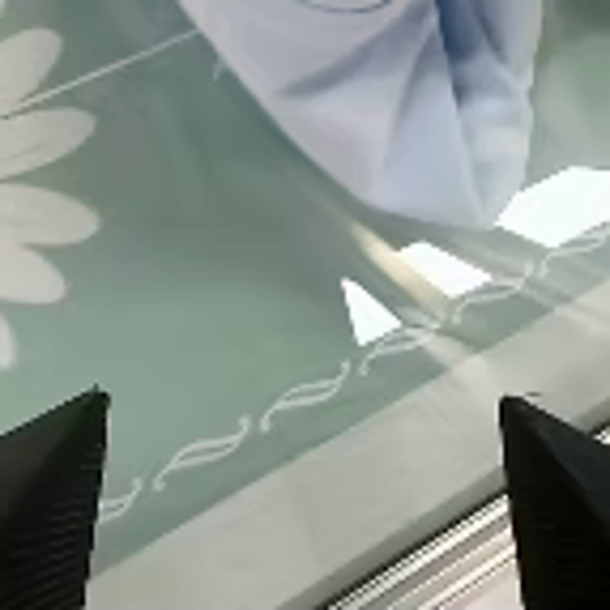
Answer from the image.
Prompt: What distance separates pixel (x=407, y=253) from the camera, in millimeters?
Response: 305 millimeters

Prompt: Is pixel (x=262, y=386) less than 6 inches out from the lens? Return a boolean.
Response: False

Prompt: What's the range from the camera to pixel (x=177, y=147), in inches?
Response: 10.3 inches

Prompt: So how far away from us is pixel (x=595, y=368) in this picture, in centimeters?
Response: 35.9 centimeters

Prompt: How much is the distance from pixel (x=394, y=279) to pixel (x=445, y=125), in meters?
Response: 0.048 meters

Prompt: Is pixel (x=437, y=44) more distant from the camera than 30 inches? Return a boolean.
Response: False

